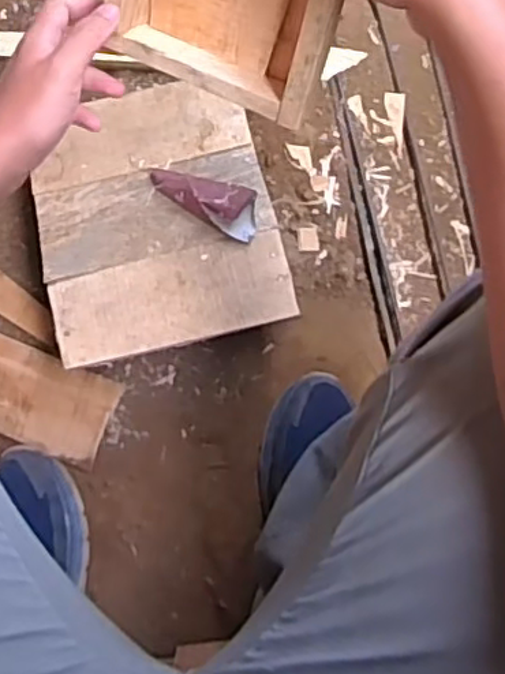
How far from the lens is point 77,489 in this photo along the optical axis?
851mm

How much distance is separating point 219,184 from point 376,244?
0.786 feet

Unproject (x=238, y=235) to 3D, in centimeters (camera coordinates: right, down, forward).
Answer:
(-1.5, -10.3, 76.1)

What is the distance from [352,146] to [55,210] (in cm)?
37.5

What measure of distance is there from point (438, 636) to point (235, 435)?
15.79 inches

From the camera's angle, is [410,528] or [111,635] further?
[111,635]

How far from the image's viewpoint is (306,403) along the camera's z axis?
0.82 m

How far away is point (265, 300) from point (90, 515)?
0.29m

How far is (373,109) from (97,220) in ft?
1.28

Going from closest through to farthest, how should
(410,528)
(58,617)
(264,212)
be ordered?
(410,528) < (58,617) < (264,212)

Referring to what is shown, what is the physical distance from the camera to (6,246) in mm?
874

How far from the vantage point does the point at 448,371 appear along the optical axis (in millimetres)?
442

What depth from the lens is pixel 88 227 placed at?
76.6cm

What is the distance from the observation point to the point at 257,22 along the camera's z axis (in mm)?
470

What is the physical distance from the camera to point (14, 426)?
0.86 metres

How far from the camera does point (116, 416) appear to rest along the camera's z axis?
2.757ft

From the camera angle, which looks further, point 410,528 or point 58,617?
point 58,617

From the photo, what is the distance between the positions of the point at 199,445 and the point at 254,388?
8.1cm

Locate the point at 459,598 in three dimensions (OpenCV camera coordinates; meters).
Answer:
(0.105, 0.129, 0.444)

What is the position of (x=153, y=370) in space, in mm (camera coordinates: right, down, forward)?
(-107, 31, 840)

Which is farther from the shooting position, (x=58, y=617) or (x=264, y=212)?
(x=264, y=212)

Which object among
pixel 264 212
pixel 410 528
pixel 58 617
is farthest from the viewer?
pixel 264 212

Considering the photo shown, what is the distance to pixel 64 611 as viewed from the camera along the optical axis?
0.56 m
